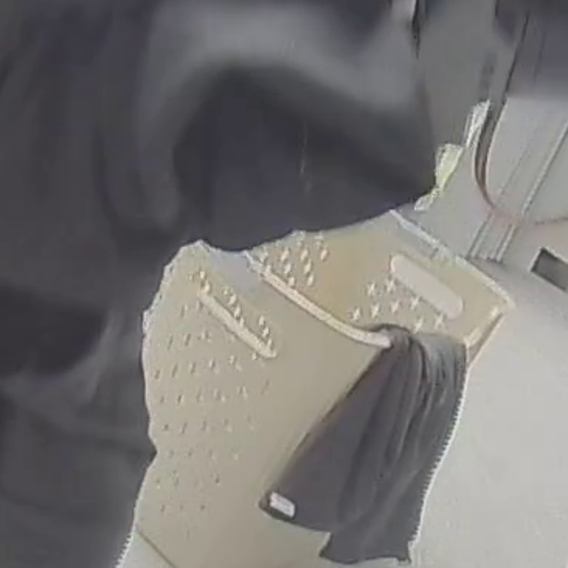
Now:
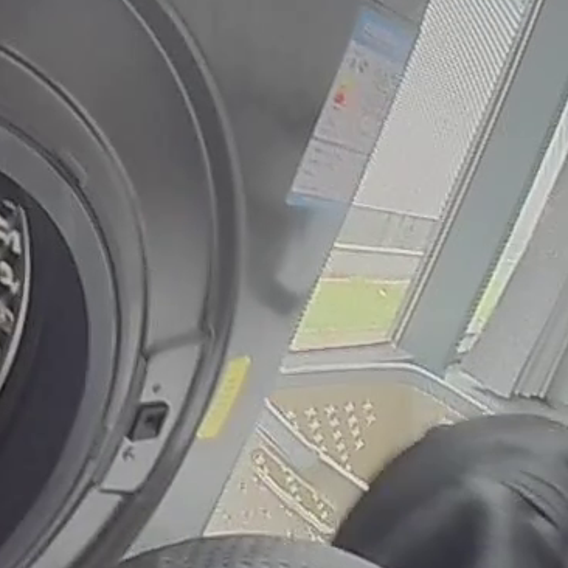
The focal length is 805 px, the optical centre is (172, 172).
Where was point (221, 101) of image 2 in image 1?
out of view
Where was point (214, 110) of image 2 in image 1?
out of view
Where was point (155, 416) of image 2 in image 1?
hidden
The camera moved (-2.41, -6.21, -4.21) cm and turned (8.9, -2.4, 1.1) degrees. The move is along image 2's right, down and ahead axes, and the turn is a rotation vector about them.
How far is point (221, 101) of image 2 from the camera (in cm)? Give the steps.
Match in image 1: out of view, so can't triangulate
Depth by eye ≈ 36.0 cm
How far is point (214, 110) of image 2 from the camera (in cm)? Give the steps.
Match in image 1: out of view, so can't triangulate
Depth by eye ≈ 35.9 cm
